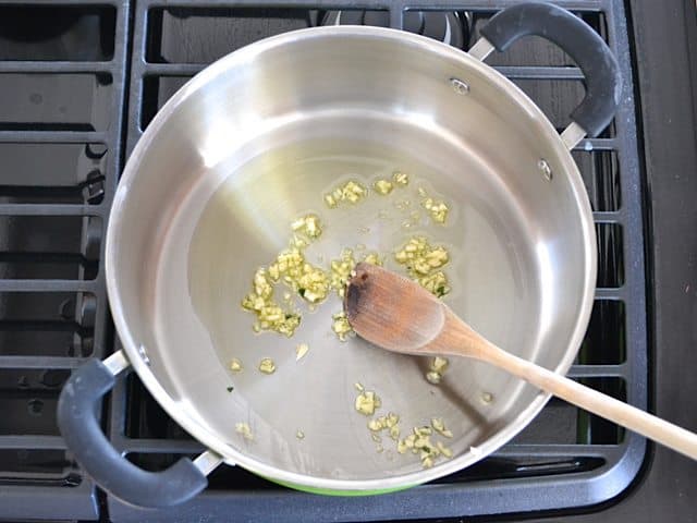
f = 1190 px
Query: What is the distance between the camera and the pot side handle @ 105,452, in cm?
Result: 62.9 cm from the camera.
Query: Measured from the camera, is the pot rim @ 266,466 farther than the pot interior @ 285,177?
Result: Nope.
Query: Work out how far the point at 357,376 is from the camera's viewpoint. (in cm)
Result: The point at 357,376 sits about 74.9 cm away.
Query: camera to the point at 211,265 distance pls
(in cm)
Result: It's roughly 77.7 cm from the lens.
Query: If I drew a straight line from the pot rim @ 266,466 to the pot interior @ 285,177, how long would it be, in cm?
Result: It's about 23.1 cm.
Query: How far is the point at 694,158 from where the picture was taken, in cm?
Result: The camera is 75.1 cm from the point at 694,158.
